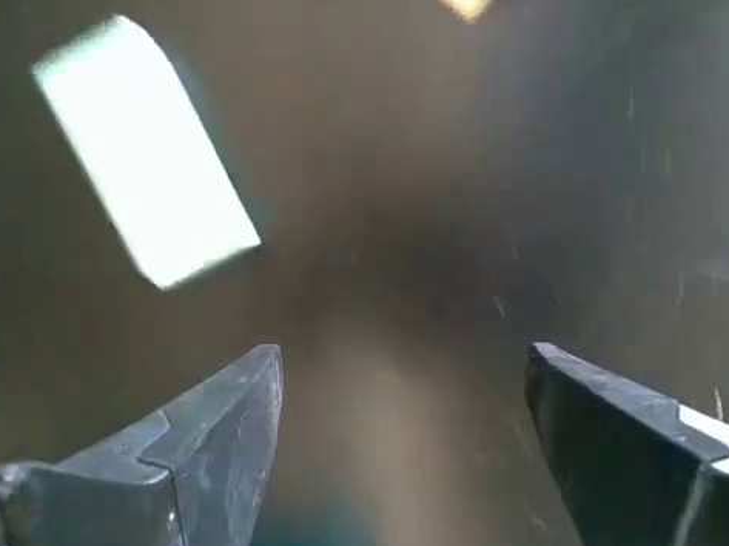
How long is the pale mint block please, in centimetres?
7.4 cm
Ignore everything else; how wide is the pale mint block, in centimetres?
3.8 cm
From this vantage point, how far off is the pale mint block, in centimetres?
14.4 cm
